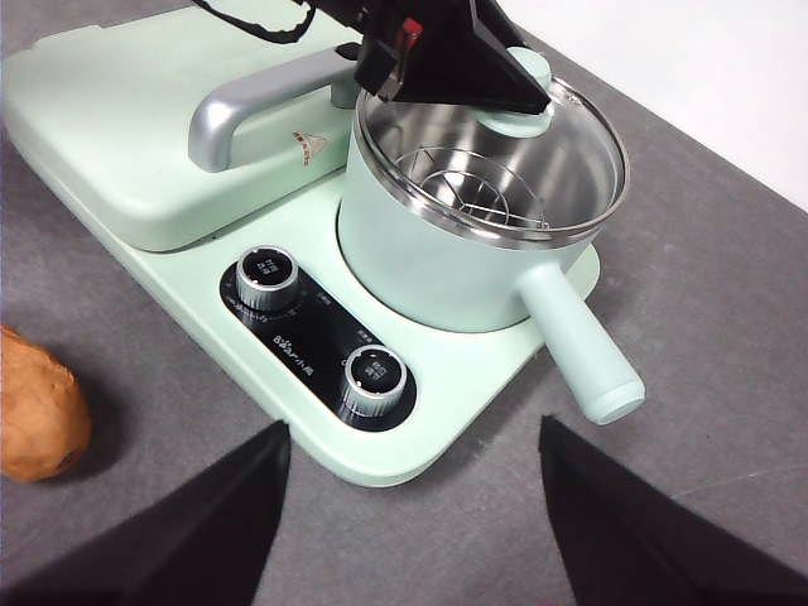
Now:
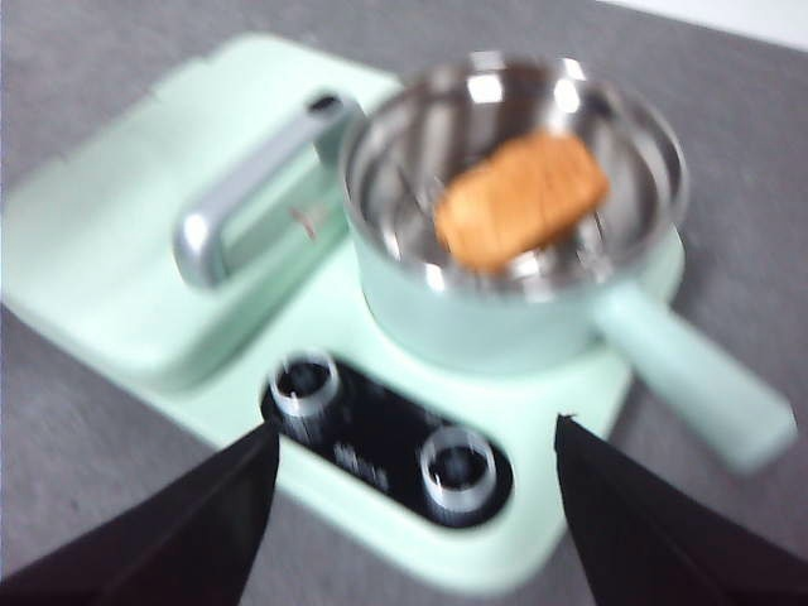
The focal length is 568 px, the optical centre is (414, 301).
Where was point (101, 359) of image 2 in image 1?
[92, 196]
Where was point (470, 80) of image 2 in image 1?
hidden
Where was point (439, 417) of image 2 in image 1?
[371, 334]
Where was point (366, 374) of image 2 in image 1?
[320, 283]
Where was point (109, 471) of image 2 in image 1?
[53, 307]
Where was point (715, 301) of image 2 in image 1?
[613, 331]
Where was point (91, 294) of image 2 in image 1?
[100, 140]
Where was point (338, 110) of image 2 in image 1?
hidden
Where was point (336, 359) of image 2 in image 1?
[299, 264]
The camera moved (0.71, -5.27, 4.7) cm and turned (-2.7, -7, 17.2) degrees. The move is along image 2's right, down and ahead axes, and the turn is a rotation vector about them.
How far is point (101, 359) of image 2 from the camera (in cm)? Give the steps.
In image 1: (92, 196)
Lens distortion: small
With the camera's turn undone = (92, 196) rotated by (2.7, 7, -17.2) degrees = (157, 261)
Parallax in y = 261 - 359 = -98 px
Pixels from centre = 261 - 301 = -40 px
Depth = (focal length · move down - pixels from centre · move ahead) / parallax = (568 · (-5.27) - (-40) · 4.7) / (-98) = (-2993.36 - (-188)) / (-98) = -2805.36 / (-98) = 28.6 cm
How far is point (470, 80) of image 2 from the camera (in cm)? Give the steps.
In image 1: hidden, so can't triangulate
Depth ≈ 29.6 cm
